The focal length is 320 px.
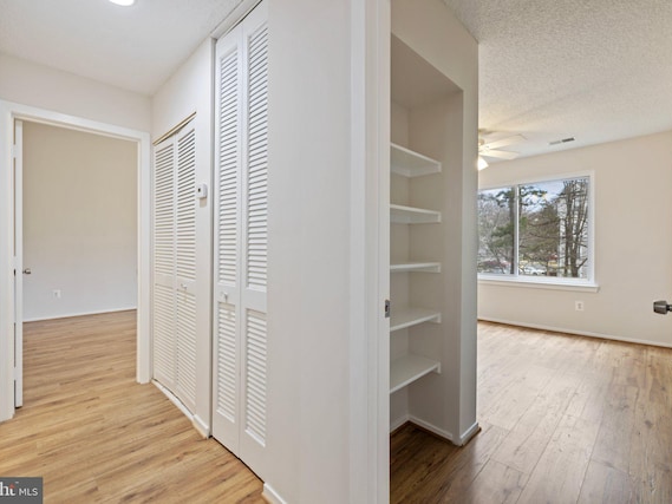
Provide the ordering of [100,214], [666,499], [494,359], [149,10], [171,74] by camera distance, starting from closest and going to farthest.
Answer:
[666,499], [149,10], [171,74], [494,359], [100,214]

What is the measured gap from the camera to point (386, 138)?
3.70ft

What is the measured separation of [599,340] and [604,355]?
0.70 meters

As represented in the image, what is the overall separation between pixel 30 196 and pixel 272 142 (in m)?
5.48

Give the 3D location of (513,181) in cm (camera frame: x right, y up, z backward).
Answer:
(272, 109, -488)

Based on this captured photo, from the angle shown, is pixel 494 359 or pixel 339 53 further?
pixel 494 359

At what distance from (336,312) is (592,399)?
2.62m

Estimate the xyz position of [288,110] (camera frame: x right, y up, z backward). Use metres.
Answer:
(-0.21, 0.62, -1.41)

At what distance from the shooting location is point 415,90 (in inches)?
77.9

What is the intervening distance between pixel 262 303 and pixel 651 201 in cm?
479

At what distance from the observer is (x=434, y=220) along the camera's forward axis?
204cm

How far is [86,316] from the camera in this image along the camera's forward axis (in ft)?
17.0

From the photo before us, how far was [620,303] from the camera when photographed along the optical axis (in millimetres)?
4046

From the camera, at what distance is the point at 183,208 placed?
2395 mm

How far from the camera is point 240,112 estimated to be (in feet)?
5.92

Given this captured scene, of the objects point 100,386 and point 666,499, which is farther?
point 100,386

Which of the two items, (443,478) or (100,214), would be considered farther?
(100,214)

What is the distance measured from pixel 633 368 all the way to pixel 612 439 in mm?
1671

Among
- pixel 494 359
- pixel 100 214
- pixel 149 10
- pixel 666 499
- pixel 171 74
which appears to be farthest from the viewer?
pixel 100 214

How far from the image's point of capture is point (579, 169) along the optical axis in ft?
14.2

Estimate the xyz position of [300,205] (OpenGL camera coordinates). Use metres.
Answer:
(-0.15, 0.19, -1.34)

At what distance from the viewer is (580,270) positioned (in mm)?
4423

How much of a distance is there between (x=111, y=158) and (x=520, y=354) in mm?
6859
